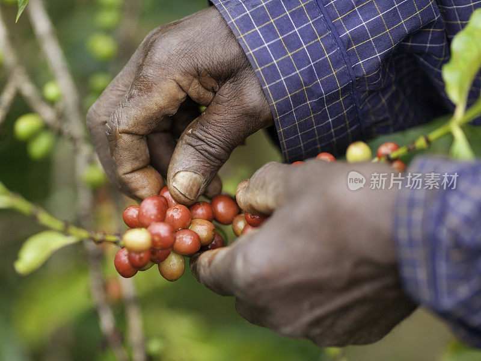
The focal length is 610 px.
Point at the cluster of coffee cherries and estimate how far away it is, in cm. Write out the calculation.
Location: (175, 232)
Endpoints: (117, 251), (265, 218)
Span in pixels = √((265 - 117)² + (251 - 218)²) = 152 px
Physical span ≈ 7.4 cm
Depth = focal length × physical span / span in pixels = 610 × 7.4 / 152 = 29.7 cm
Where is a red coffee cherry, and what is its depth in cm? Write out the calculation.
Location: (124, 264)
Endpoints: (118, 249), (129, 277)
Span in pixels = √((129 - 118)² + (277 - 249)²) = 30 px
Physical span ≈ 1.4 cm
Depth = focal length × physical span / span in pixels = 610 × 1.4 / 30 = 28.5 cm
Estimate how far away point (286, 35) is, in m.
0.307
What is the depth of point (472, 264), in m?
0.223
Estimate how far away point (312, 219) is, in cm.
23.7
